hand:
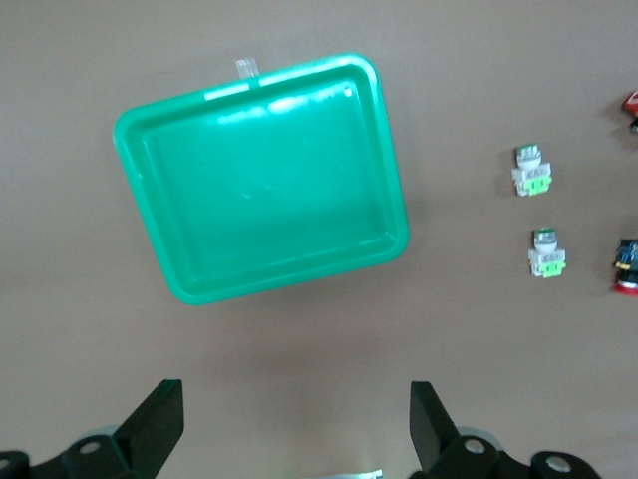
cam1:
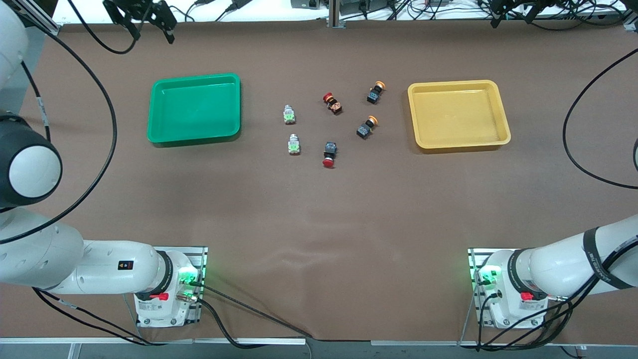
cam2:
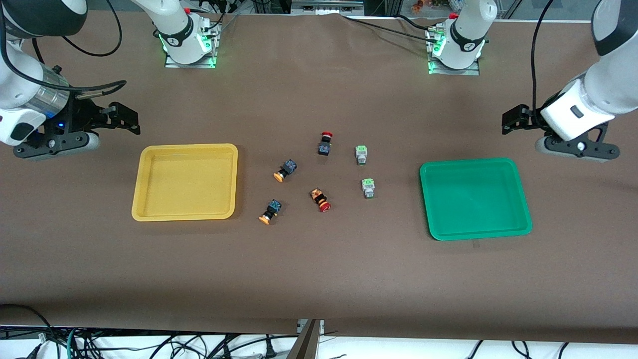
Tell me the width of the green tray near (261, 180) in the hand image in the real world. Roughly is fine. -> 13 inches
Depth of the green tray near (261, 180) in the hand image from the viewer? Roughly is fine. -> 20 inches
